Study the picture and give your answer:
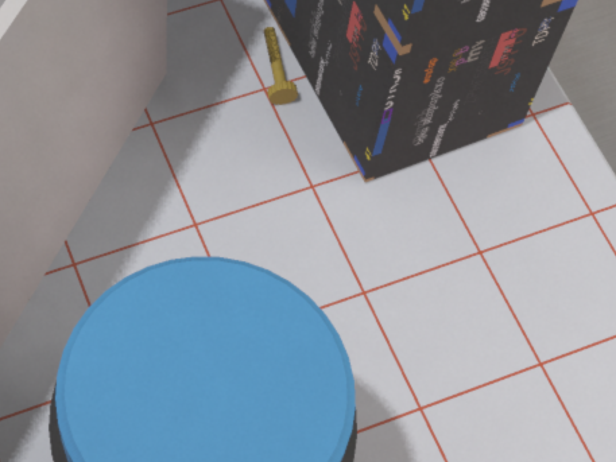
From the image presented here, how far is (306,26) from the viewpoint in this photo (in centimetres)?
41.5

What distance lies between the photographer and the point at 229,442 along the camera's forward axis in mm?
271

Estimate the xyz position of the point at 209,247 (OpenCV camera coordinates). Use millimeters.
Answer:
(-30, 5, 401)

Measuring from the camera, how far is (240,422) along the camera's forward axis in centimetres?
27.3

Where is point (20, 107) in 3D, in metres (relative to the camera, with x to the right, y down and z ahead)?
(-0.069, -0.030, 0.314)

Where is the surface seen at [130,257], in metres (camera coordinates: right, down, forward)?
(-0.054, 0.008, 0.396)

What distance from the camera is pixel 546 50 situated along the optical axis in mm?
393

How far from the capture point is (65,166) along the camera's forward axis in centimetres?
36.7

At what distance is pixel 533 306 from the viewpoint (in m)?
0.402

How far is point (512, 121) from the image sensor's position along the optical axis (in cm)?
42.6

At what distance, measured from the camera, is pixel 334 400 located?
0.278 meters

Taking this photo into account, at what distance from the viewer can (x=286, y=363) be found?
0.281m
